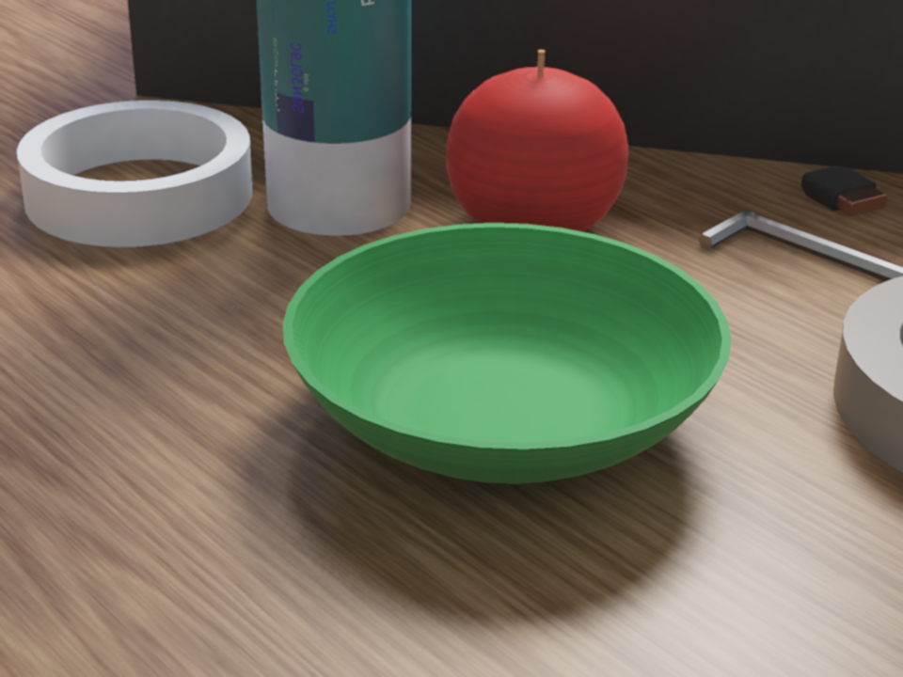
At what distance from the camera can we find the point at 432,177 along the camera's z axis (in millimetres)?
672

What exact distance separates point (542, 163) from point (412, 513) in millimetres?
170

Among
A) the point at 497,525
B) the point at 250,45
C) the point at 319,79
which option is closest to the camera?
the point at 497,525

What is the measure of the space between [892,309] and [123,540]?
267 millimetres

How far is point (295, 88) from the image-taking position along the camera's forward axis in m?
0.593

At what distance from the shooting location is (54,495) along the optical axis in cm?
46.9

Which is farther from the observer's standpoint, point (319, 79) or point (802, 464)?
point (319, 79)

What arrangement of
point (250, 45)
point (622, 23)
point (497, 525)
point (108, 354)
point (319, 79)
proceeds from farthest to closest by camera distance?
point (250, 45)
point (622, 23)
point (319, 79)
point (108, 354)
point (497, 525)

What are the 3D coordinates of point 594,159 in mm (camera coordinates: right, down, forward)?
(54, -68, 582)

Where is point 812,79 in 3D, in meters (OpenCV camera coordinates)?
(0.157, -0.113, 0.670)

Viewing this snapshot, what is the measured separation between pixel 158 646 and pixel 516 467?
0.110 metres

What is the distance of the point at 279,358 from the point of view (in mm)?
539

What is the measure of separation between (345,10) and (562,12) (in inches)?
5.47

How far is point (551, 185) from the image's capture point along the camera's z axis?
579 mm

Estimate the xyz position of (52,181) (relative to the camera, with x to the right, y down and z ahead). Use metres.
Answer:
(-0.157, -0.062, 0.606)

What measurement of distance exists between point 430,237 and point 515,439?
0.091m

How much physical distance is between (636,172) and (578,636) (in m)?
0.307

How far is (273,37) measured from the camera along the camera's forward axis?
1.934ft

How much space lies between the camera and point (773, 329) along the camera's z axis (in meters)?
0.562

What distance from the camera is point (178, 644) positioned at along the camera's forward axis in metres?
0.412

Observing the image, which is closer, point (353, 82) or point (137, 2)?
point (353, 82)

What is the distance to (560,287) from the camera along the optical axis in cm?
54.6

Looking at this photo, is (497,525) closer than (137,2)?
Yes
